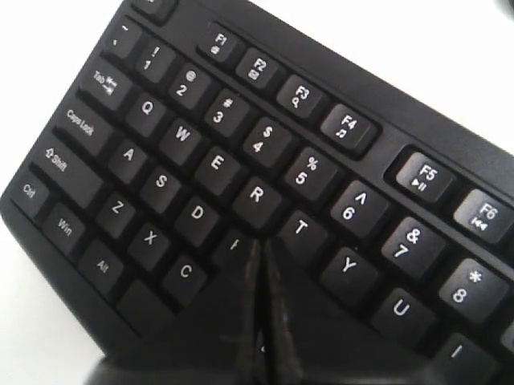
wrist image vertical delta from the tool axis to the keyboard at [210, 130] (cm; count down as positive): -3.8
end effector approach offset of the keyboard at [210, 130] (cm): 4.4
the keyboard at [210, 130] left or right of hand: left
